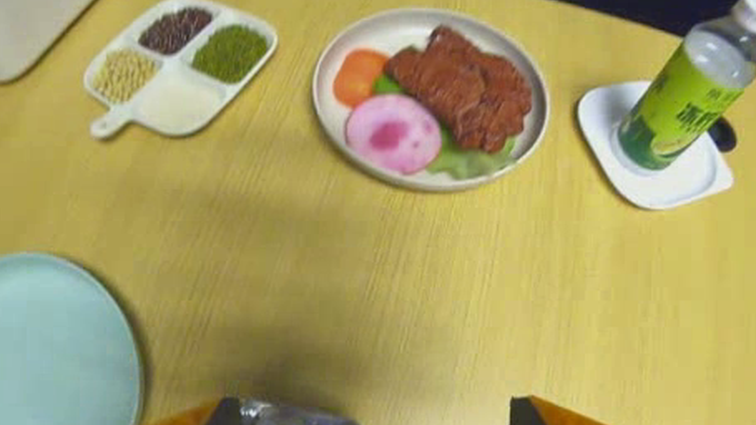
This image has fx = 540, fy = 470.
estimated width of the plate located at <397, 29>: 19.9 cm
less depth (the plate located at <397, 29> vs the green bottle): The green bottle
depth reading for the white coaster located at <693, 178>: 42.0 cm
